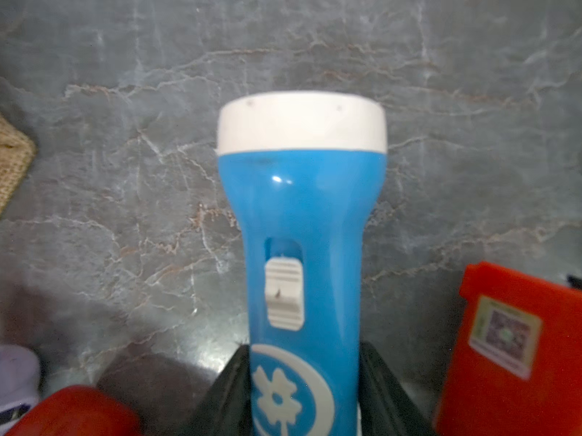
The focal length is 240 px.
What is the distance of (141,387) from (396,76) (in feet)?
0.550

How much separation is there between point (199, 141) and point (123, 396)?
0.117 meters

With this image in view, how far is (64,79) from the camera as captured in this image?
11.6 cm

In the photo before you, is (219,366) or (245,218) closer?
(245,218)

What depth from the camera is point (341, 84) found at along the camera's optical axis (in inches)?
3.70

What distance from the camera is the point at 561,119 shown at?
0.081 m

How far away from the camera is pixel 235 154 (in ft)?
0.205

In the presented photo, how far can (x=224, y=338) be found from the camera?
4.30 inches

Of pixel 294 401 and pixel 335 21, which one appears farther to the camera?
pixel 335 21

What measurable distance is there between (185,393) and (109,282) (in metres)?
0.059

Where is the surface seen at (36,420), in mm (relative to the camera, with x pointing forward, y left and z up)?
(93, 90, -67)

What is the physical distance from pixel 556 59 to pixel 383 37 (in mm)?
61

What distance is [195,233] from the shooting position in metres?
0.109

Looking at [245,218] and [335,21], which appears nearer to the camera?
[245,218]

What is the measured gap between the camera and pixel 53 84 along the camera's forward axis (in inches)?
4.60

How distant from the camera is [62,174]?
119 millimetres

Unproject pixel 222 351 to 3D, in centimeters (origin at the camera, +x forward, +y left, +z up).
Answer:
(11.0, 3.0, -5.5)
